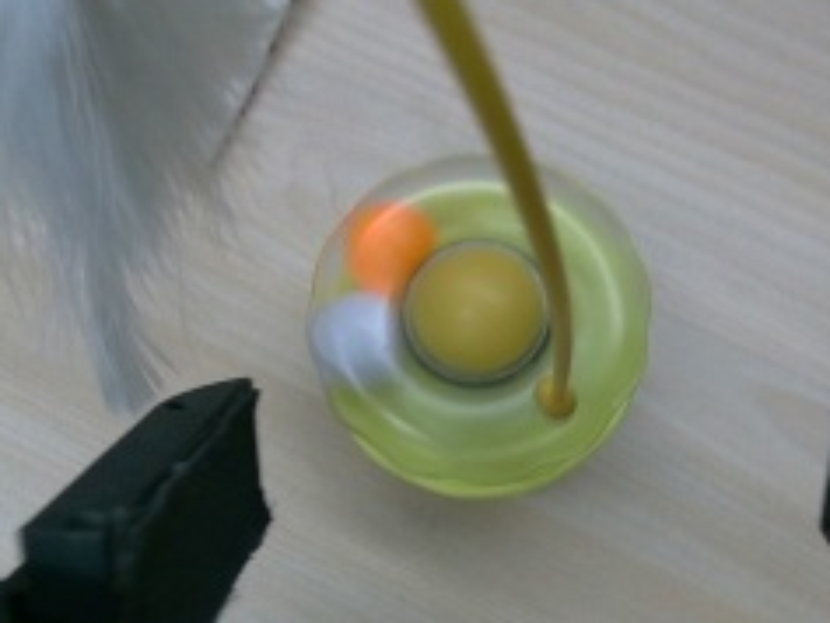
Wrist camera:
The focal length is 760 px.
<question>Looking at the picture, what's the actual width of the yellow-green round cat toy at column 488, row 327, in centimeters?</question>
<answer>8.3</answer>
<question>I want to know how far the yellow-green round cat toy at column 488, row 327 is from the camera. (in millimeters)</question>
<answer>179</answer>
